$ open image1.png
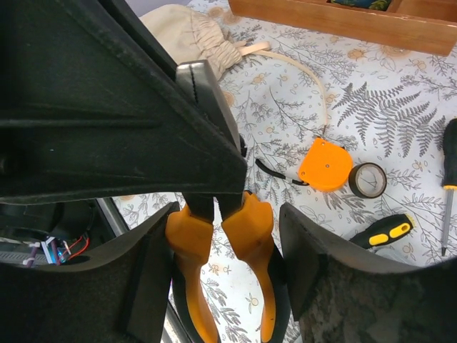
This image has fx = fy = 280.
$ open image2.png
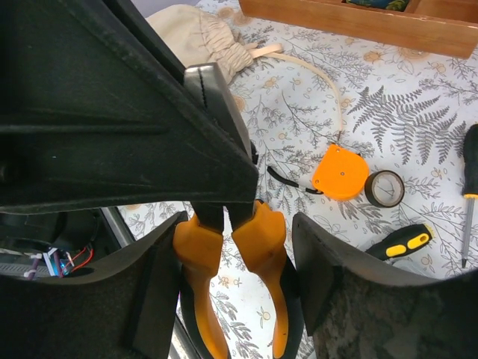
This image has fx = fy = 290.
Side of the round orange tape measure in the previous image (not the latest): right.
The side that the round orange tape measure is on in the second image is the right.
